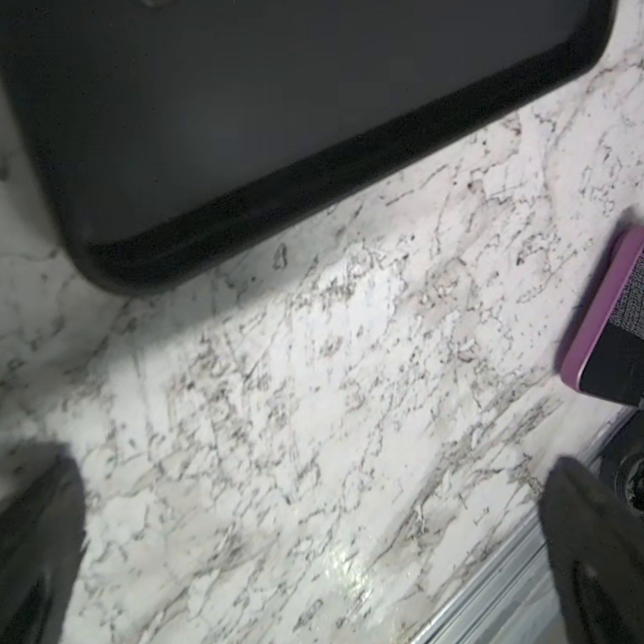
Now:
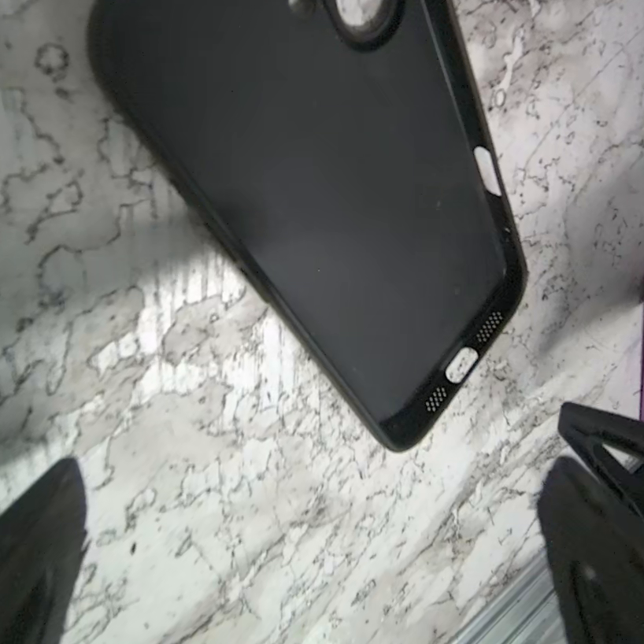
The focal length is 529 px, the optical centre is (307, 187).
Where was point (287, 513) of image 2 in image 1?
[188, 565]
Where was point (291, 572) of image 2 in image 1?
[205, 622]
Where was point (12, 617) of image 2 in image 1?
on the gripper
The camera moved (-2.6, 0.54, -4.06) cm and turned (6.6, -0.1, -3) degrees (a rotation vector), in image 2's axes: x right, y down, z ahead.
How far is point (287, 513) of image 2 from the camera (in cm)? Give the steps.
In image 1: (188, 565)
Lens distortion: small, but non-square pixels can throw off triangulation
Depth by eye ≈ 15.2 cm
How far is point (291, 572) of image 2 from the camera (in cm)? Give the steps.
In image 1: (205, 622)
Lens distortion: small, but non-square pixels can throw off triangulation
Depth by eye ≈ 15.9 cm
